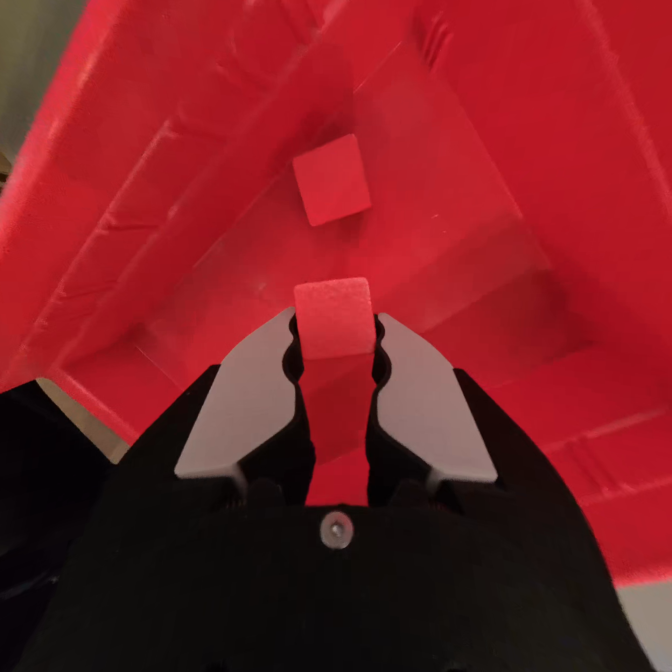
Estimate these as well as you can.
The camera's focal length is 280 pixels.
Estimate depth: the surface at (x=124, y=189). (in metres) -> 0.096 m
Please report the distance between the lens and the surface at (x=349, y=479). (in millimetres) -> 207 mm
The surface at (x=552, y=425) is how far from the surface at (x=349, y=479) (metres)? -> 0.133 m
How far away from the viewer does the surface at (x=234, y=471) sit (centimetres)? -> 6.2 cm
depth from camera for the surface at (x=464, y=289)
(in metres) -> 0.162 m
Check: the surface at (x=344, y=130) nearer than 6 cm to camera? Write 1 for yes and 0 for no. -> 0
